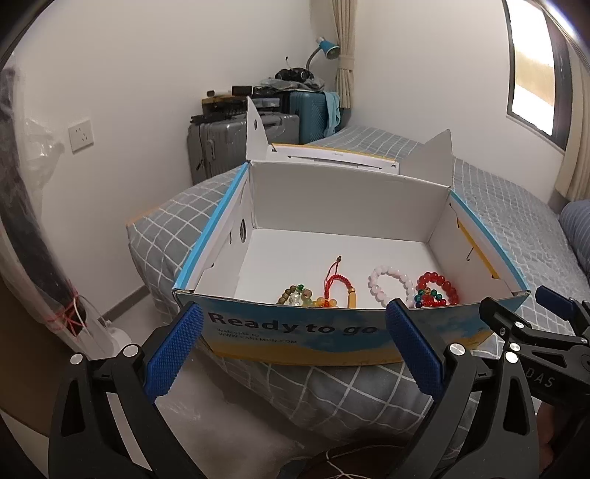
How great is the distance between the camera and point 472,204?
629 millimetres

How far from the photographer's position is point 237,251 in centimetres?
28.6

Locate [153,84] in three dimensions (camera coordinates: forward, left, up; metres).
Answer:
(0.549, 0.503, 0.569)

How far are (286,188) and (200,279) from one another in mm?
204

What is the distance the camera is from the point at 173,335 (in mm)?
76

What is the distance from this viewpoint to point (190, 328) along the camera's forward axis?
0.299 ft

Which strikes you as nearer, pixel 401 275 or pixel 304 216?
pixel 401 275

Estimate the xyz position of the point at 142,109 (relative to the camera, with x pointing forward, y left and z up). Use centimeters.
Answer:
(56.8, 53.9, 47.2)

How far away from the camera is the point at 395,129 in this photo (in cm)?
114.1

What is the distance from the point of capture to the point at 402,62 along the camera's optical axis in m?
0.886

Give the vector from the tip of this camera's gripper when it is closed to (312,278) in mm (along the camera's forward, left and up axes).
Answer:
(170, -25, -14)

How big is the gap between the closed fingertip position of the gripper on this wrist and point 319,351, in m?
0.080

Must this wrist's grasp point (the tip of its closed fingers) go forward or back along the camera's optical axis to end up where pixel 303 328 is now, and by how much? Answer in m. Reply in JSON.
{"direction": "forward", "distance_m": 0.019}

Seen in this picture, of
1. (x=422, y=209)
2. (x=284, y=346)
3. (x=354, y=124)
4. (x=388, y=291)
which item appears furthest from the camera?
(x=354, y=124)

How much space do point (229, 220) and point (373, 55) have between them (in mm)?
1417

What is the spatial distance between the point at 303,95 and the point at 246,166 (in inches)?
33.25

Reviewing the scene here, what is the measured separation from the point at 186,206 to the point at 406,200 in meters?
0.409

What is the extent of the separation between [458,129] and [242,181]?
1.307 metres

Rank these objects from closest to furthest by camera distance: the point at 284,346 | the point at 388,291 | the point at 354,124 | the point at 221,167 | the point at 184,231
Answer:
the point at 284,346
the point at 388,291
the point at 184,231
the point at 221,167
the point at 354,124

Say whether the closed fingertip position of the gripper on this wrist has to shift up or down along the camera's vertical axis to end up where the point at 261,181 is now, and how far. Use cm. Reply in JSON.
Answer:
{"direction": "up", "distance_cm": 12.4}

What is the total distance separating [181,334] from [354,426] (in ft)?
0.836

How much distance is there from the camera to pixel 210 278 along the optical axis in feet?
0.637

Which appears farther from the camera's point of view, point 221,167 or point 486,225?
point 221,167

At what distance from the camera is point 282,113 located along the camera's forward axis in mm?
911

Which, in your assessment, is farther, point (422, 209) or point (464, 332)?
point (422, 209)

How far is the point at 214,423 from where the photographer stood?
0.544 m

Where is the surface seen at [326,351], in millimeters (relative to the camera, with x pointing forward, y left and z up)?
(180, -28, -95)
